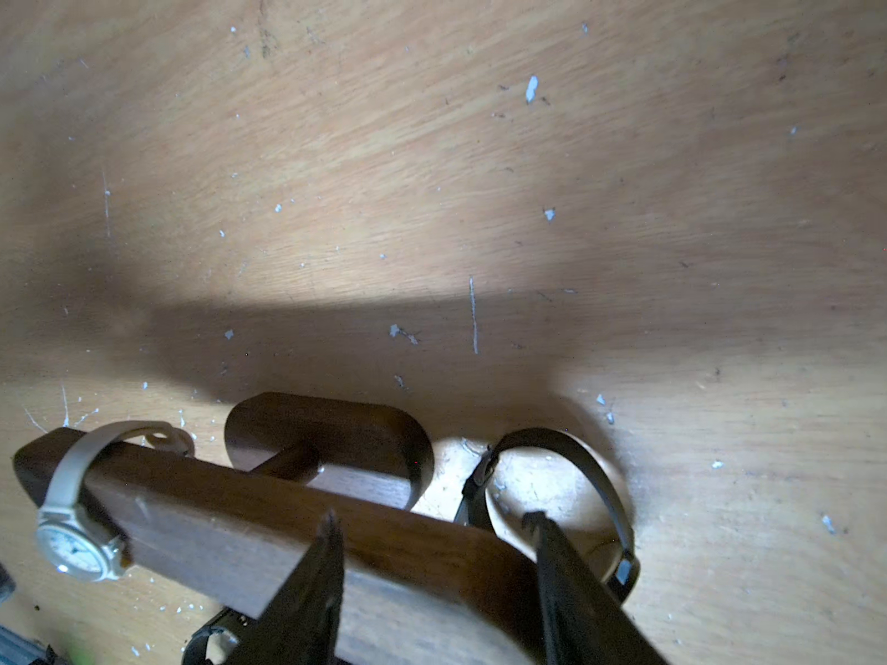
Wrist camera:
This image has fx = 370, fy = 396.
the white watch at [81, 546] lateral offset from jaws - left by 136 millimeters
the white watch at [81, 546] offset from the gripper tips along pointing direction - 31 millimeters
